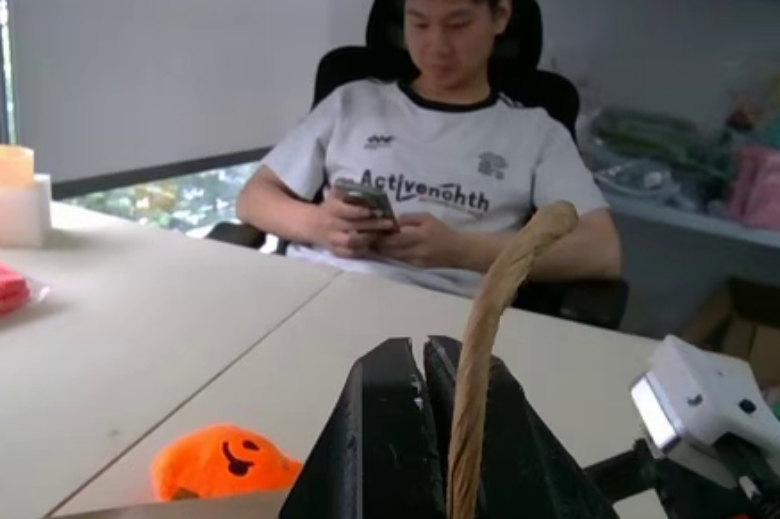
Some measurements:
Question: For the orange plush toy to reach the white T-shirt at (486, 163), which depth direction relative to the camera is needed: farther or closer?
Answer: Farther.

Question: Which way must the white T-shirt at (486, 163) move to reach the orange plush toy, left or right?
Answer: Left.

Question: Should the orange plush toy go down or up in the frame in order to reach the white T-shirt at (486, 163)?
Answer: Up.

